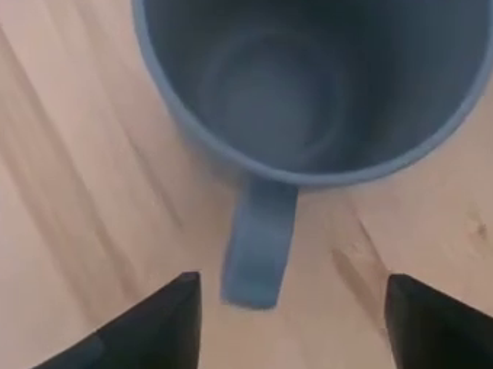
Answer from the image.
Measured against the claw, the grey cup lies right.
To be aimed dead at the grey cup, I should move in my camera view up.
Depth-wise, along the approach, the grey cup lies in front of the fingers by 10 cm.
